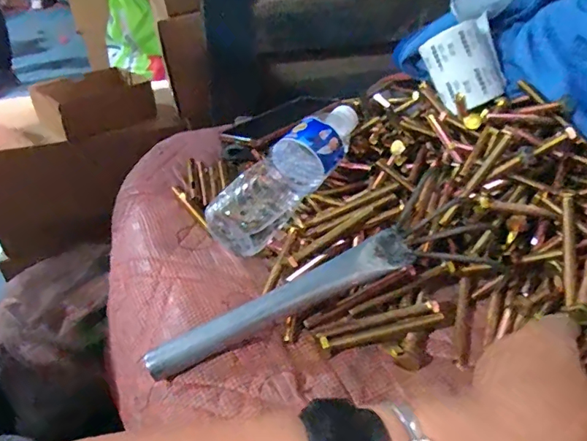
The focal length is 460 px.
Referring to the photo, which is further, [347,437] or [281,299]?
[281,299]

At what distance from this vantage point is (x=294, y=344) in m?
0.36

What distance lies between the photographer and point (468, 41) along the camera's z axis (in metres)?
0.47

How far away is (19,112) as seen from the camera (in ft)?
2.99

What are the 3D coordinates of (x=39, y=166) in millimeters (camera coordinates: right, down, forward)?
(-444, -95, 801)

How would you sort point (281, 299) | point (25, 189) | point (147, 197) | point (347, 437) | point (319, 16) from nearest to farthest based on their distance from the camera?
1. point (347, 437)
2. point (281, 299)
3. point (147, 197)
4. point (319, 16)
5. point (25, 189)

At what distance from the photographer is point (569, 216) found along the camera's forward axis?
38.0 cm

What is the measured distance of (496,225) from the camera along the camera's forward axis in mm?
417

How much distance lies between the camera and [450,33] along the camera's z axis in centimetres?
47.2

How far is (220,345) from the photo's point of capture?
1.144 ft

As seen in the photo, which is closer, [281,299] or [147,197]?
[281,299]

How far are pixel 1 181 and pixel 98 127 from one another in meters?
0.18

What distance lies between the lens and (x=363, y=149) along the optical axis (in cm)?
54.5

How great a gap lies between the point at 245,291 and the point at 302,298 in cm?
6.2

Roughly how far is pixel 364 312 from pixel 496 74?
289mm

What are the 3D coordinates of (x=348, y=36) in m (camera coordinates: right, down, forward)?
(0.090, -0.298, 0.745)

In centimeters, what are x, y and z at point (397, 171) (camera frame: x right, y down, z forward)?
(11.4, -5.4, 50.1)

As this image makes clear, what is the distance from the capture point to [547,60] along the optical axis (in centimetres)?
44.7

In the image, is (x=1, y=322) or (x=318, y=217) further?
(x=1, y=322)

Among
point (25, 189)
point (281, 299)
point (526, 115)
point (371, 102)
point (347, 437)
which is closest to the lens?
point (347, 437)

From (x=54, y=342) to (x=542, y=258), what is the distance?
2.209 feet

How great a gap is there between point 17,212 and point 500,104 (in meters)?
0.79

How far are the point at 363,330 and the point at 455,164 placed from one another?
221 mm
